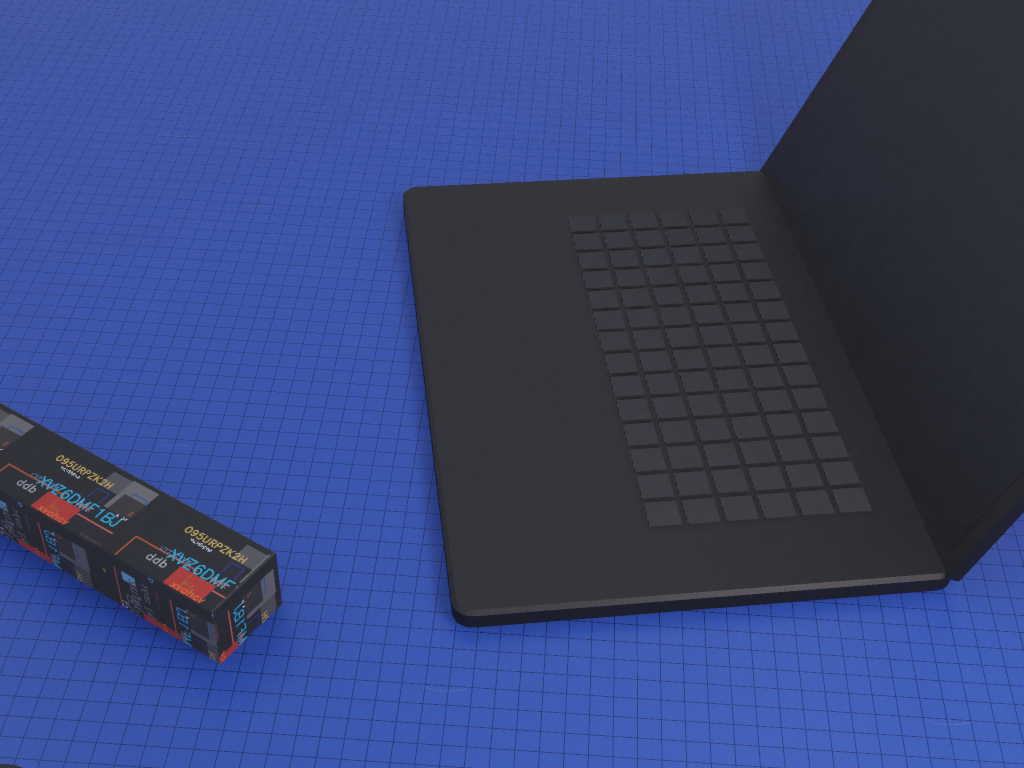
1. Is the camera closer to pixel <195, 18> than to pixel <917, 349>?
No.
2. Is the camera closer to pixel <620, 409> than to pixel <281, 199>?
Yes.
3. Is the camera closer to pixel <586, 507> than to pixel <841, 138>?
Yes.
4. How far does the camera sit from the laptop at <743, 350>? Tell me briefly.
Somewhere near 811 millimetres.
5. Need depth of pixel <476, 495> from the camera. Tell me briefly.
I'd estimate 722 millimetres.
